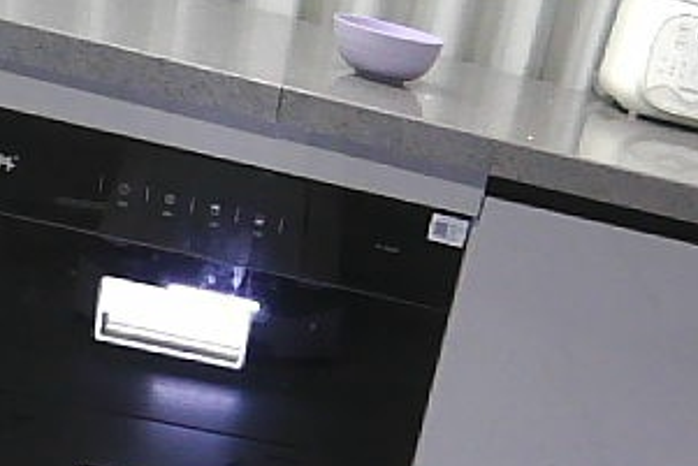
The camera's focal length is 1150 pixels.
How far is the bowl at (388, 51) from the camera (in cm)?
136.8
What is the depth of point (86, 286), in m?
1.258
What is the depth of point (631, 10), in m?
1.658
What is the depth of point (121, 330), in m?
1.279
